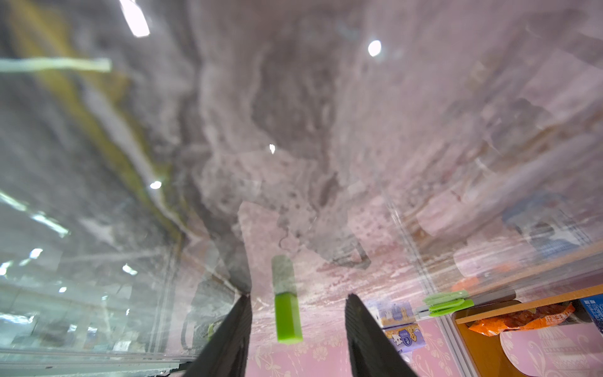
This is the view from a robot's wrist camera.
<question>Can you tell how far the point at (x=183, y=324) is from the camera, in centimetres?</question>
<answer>The depth is 11.8 centimetres.</answer>
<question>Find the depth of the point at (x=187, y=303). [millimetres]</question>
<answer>That's 88 millimetres.</answer>
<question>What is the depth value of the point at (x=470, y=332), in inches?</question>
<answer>Roughly 19.2 inches from the viewpoint.</answer>
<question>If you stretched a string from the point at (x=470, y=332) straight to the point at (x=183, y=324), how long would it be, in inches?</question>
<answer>Roughly 25.3 inches in a straight line.</answer>
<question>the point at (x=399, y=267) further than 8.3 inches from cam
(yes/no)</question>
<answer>no</answer>
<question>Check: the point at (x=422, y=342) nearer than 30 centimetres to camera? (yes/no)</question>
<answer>no</answer>
